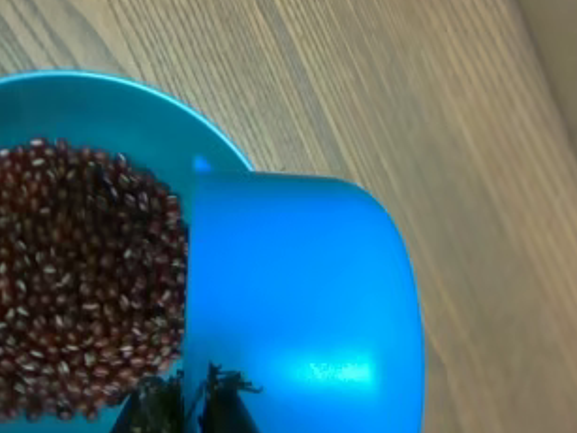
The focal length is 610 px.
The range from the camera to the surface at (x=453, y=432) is 15.7in.
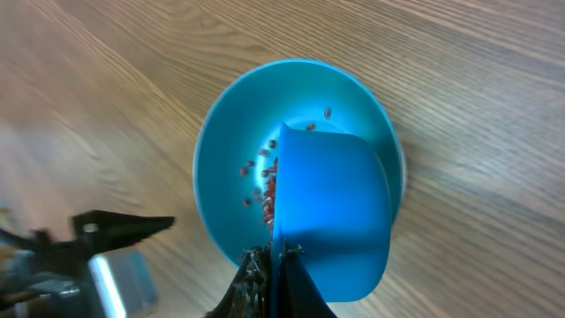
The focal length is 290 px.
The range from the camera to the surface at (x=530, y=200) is 8.9in.
